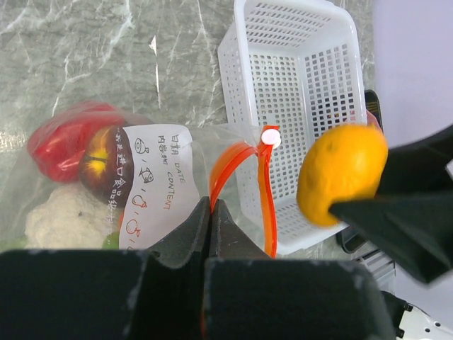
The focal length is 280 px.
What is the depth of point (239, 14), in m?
0.324
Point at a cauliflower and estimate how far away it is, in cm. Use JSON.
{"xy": [59, 230], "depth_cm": 24.6}
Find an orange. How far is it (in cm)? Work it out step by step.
Pixel: (343, 164)
Opposite edges: (323, 227), (356, 124)
Size in the image = √((356 - 323)² + (227 - 124)²) = 108 px
Physical size ≈ 8.3 cm
Depth = focal length · physical size / size in the image = 280 · 8.3 / 108 = 21.5 cm
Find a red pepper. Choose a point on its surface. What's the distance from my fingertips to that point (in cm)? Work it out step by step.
Where the fingertips would meet: pixel (214, 204), depth ≈ 14.9 cm
Red pepper: pixel (57, 145), depth ≈ 26.4 cm
Ahead = object depth - fingertip depth = 26.4 - 14.9 = 11.5 cm
Right of the fingertips ≈ -15.5 cm
Down from the fingertips ≈ -4.3 cm
Total distance = √(ahead² + right² + down²) = √(11.5² + (-15.5)² + (-4.3)²) = 19.8 cm
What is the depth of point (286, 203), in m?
0.502
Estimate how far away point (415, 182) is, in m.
0.245
